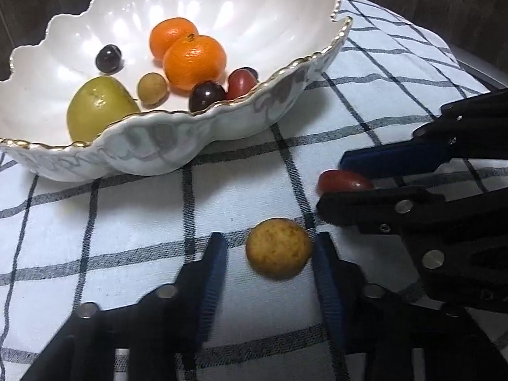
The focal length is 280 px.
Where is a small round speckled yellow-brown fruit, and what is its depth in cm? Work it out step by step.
Location: (278, 248)
Opposite edges: (250, 232), (304, 265)
Span in the image = √((304 - 250)² + (265 - 232)²) = 63 px
Actual span ≈ 2.6 cm
Depth = focal length · actual span / span in the image = 280 · 2.6 / 63 = 11.6 cm
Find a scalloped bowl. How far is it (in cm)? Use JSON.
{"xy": [271, 26], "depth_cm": 23.1}
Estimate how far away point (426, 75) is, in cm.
21.5
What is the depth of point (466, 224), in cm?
7.1
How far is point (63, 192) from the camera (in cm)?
14.5
